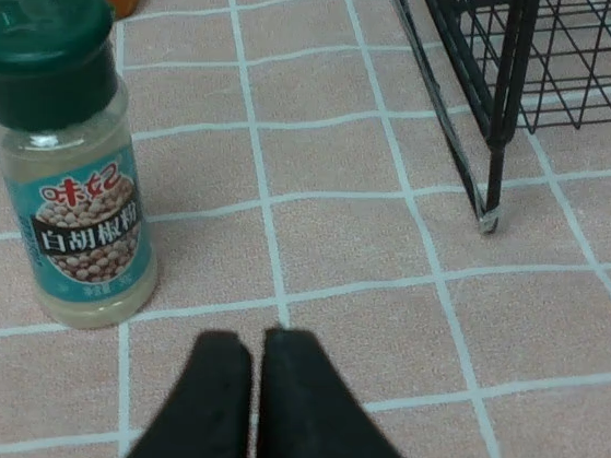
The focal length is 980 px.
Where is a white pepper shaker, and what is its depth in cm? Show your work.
Pixel: (67, 156)
Endpoints: (1, 174), (129, 131)
Span in the image = √((129 - 1)² + (174 - 131)²) = 135 px
Physical span ≈ 3.5 cm
Distance from the camera = focal length × physical span / span in the image = 980 × 3.5 / 135 = 25.4 cm
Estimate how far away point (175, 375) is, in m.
0.282
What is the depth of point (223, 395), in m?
0.096
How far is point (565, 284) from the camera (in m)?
0.298
